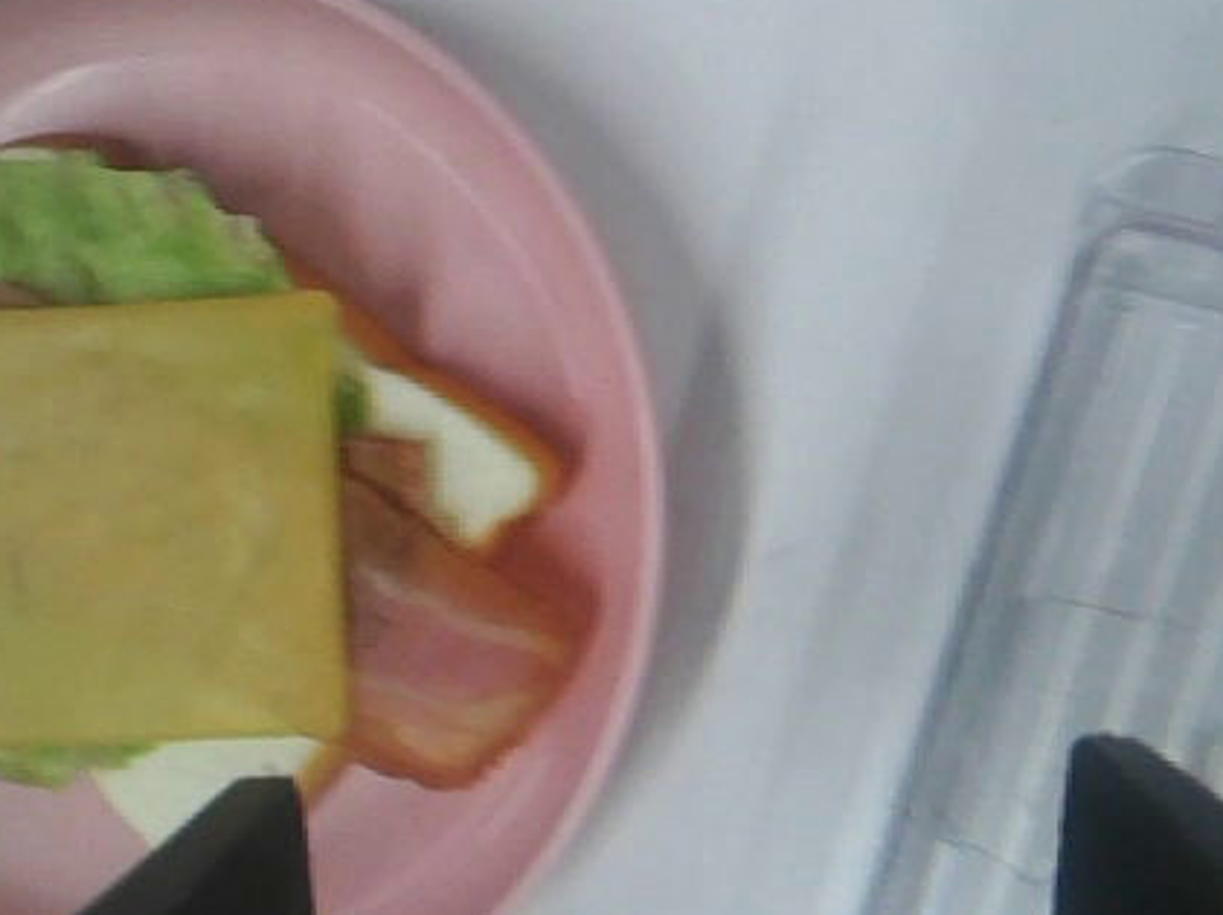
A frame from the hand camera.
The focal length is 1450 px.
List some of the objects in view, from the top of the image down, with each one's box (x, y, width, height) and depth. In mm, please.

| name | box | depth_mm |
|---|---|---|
| green lettuce leaf | [334, 349, 38, 87] | 258 |
| bacon slice | [340, 433, 96, 81] | 255 |
| bacon slice | [343, 476, 232, 311] | 259 |

